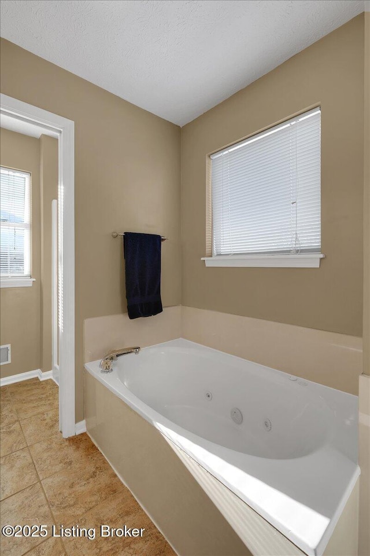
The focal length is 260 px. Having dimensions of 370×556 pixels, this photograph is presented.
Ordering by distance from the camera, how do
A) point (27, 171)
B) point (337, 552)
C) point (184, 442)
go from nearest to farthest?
point (337, 552) → point (184, 442) → point (27, 171)

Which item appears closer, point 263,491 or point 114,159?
point 263,491

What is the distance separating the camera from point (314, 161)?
63.4 inches

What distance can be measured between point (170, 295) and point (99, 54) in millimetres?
1845

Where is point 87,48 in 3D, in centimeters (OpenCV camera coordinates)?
(-61, -143, 163)

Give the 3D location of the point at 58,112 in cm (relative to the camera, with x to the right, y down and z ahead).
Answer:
(-87, -113, 179)

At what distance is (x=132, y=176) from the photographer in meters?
2.18

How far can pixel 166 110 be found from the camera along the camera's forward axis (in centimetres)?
227

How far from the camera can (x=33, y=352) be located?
9.34 feet

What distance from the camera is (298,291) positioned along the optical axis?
1.67 meters

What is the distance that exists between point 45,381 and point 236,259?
7.77ft

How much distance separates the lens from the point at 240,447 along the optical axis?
1.67 m

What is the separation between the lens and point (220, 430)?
1.82 meters

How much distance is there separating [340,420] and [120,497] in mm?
1207

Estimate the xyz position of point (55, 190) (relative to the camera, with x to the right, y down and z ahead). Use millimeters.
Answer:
(-1425, -962, 2875)

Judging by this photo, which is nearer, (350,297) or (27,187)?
(350,297)

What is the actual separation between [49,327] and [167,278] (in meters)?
1.47

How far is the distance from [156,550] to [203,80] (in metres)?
2.74

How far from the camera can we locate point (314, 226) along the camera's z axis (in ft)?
5.34

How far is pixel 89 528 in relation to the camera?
48.8 inches

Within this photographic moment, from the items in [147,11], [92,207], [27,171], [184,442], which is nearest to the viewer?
[184,442]

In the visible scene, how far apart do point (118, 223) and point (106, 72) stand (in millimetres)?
1033

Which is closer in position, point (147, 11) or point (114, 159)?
point (147, 11)
